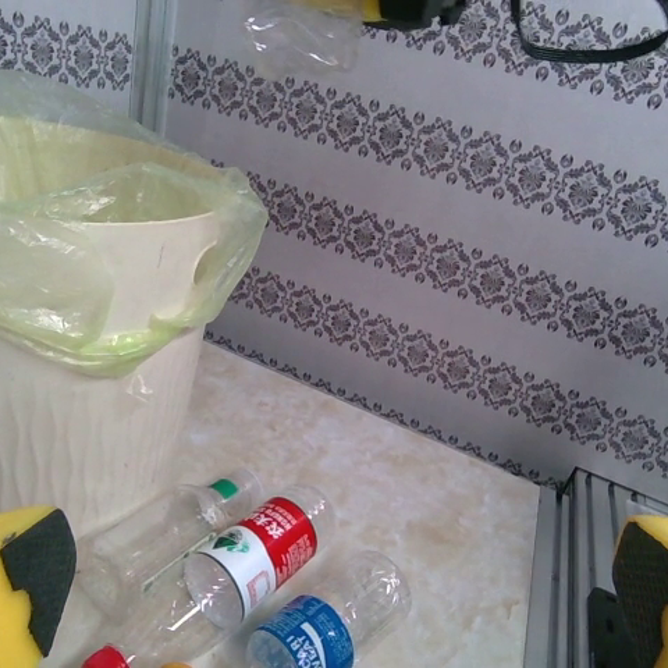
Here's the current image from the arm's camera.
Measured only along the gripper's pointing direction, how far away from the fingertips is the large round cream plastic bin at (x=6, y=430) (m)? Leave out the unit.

0.206

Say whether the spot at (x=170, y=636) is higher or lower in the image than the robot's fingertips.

lower

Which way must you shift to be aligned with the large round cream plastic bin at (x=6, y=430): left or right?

left

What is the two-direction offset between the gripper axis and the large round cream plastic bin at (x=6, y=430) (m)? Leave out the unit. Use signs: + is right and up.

(-0.208, -0.126)

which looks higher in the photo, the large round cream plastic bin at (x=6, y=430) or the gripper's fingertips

the large round cream plastic bin at (x=6, y=430)

